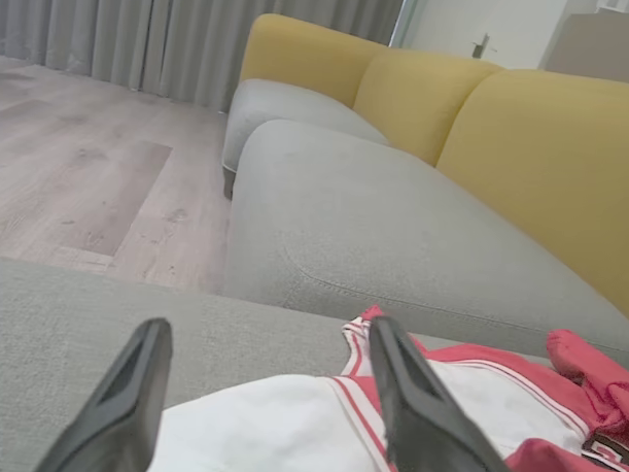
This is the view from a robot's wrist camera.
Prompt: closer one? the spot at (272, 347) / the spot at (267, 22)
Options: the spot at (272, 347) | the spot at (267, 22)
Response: the spot at (272, 347)

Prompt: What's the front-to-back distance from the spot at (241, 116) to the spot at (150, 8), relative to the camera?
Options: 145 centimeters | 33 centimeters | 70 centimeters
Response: 145 centimeters

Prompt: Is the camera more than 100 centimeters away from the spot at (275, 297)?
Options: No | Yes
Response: No

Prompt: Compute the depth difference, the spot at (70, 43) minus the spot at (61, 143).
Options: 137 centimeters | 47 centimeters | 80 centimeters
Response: 137 centimeters

